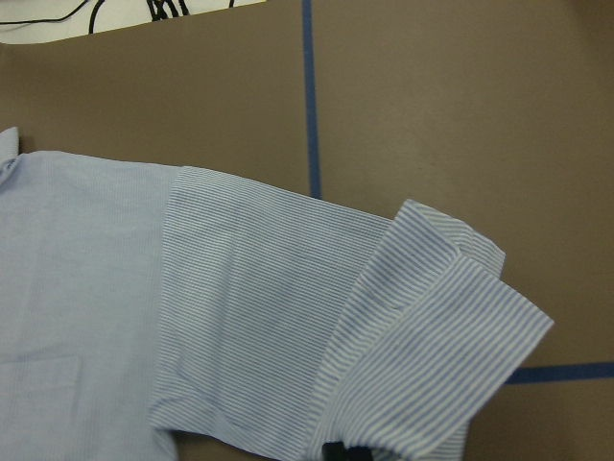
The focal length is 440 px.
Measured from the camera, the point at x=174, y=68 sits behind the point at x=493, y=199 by 11.9 cm.
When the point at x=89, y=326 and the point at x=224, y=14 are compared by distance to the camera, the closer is the point at x=89, y=326.
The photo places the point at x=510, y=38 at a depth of 40.5 cm.
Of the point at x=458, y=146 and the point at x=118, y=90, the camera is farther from the point at x=118, y=90.
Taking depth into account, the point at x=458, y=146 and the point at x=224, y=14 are 29.7 cm apart.
